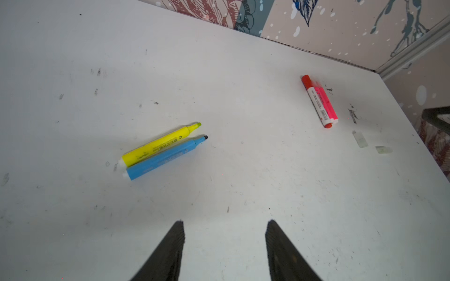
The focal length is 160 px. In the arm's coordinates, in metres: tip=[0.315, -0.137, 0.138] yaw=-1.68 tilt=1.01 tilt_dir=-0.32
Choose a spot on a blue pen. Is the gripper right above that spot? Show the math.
Blue pen: at (141, 168)
Going straight down, the gripper lands at: (190, 231)
Error right in the image ~ -0.071 m
Error up in the image ~ 0.067 m
Image right, in the arm's axes = (cos(yaw), sin(yaw)) = (cos(-1.68), sin(-1.68)) = (-0.109, -0.994)
Image up, in the arm's axes = (-sin(yaw), cos(yaw)) = (0.994, -0.109)
Move = error right * image right + error up * image up = -0.071 * (-0.109, -0.994) + 0.067 * (0.994, -0.109) = (0.074, 0.063) m
Target = tip + move = (0.315, -0.137) + (0.074, 0.063) = (0.389, -0.074) m
Distance to move = sqrt(0.074**2 + 0.063**2) = 0.097 m
Lined up (within 0.02 m)? 0.097 >= 0.02, so no
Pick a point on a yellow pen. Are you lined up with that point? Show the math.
Yellow pen: at (143, 152)
Going straight down, the gripper lands at: (190, 231)
Error right in the image ~ -0.073 m
Error up in the image ~ 0.086 m
Image right, in the arm's axes = (cos(yaw), sin(yaw)) = (cos(-1.68), sin(-1.68)) = (-0.109, -0.994)
Image up, in the arm's axes = (-sin(yaw), cos(yaw)) = (0.994, -0.109)
Move = error right * image right + error up * image up = -0.073 * (-0.109, -0.994) + 0.086 * (0.994, -0.109) = (0.093, 0.063) m
Target = tip + move = (0.315, -0.137) + (0.093, 0.063) = (0.408, -0.074) m
Distance to move = sqrt(0.093**2 + 0.063**2) = 0.112 m
Lined up (within 0.02 m)? 0.112 >= 0.02, so no
